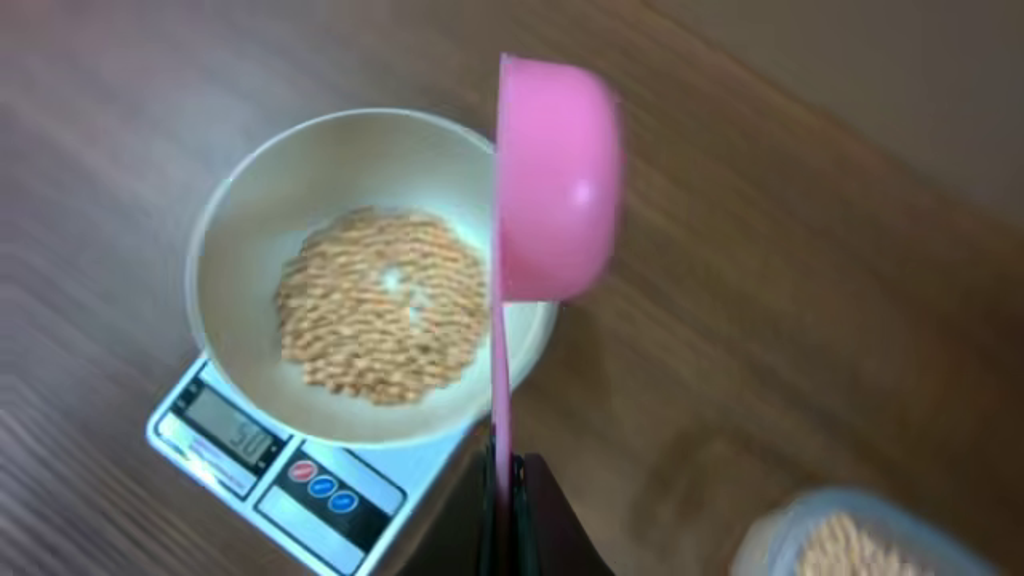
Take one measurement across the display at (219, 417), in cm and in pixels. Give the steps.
Actual size: about 5.0 cm
Edge pixels: (195, 398), (262, 452)
Size in pixels = sqrt((262 - 195)^2 + (452 - 398)^2) = 86 px
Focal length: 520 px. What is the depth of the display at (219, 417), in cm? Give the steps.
Depth = focal length * actual size / size in pixels = 520 * 5.0 / 86 = 30.2 cm
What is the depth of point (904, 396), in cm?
36.2
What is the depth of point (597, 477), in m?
0.32
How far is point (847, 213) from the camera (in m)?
0.40
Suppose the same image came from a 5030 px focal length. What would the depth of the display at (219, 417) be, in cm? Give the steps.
Depth = focal length * actual size / size in pixels = 5030 * 5.0 / 86 = 292.4 cm
